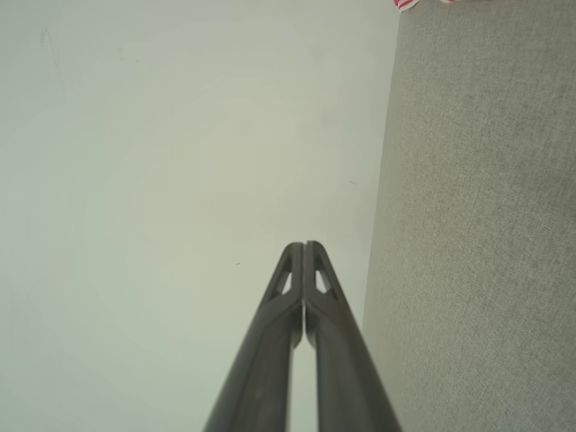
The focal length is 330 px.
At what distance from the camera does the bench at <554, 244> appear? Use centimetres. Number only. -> 14.4
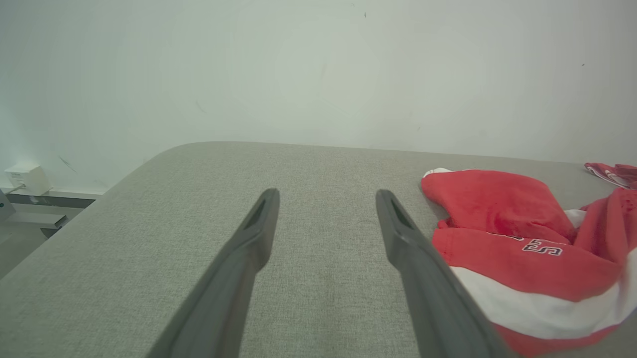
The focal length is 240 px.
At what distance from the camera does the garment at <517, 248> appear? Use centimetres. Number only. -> 21.0
